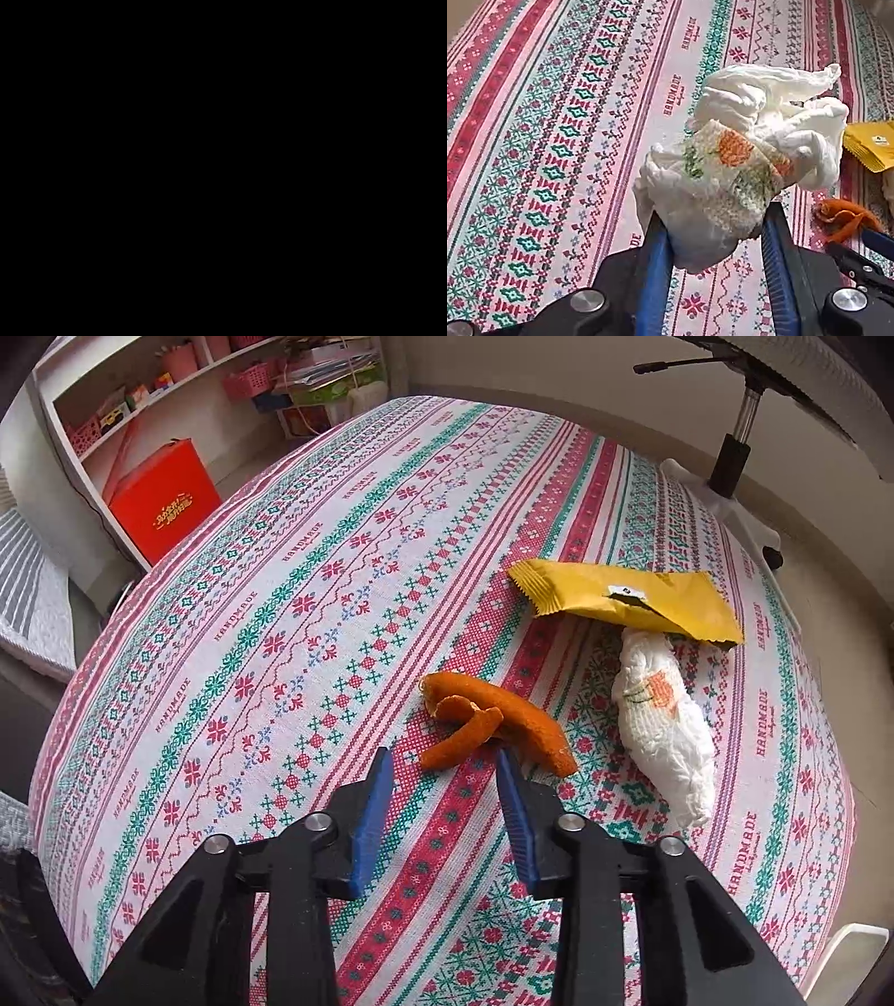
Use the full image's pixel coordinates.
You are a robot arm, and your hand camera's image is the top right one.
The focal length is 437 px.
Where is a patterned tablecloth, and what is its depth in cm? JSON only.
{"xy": [558, 95], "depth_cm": 32.0}
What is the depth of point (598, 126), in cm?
31.9
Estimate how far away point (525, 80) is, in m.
0.31
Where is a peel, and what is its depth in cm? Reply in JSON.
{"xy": [840, 210], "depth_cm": 34.7}
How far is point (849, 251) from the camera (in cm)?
30.5
